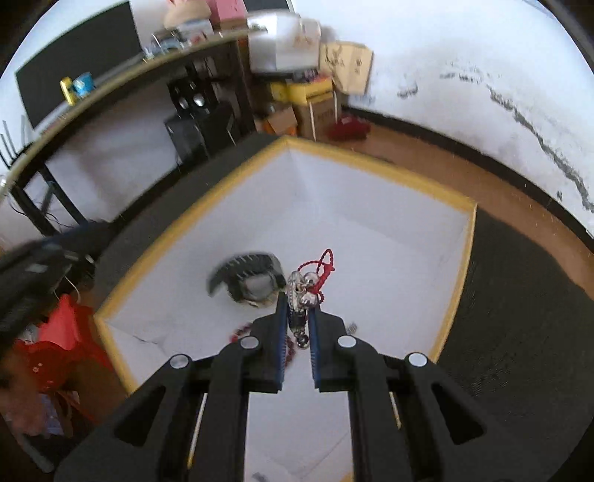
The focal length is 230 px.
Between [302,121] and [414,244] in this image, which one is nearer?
[414,244]

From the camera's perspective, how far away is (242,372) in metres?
0.065

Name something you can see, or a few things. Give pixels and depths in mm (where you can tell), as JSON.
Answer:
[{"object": "red cord", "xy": [321, 280]}, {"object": "dark red bead bracelet", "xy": [290, 345]}, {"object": "box", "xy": [375, 162], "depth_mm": 222}]

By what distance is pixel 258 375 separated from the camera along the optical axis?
2.62 inches

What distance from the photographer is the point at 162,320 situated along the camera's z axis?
0.228m

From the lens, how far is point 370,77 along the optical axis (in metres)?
1.149

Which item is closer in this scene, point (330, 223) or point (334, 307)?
point (334, 307)

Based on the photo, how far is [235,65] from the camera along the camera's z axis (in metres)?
0.639

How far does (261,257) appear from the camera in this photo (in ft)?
0.768

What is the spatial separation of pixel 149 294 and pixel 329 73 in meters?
1.524

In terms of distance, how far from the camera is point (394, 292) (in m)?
0.246

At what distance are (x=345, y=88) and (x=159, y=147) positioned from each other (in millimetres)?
1162

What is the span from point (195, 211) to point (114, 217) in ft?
4.060

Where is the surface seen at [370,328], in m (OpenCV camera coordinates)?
(0.078, 0.093, 0.227)

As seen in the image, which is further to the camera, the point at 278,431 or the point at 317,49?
the point at 317,49

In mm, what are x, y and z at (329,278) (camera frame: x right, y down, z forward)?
(37, 43, 269)

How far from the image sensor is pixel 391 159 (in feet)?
3.750

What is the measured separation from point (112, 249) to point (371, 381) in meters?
0.506
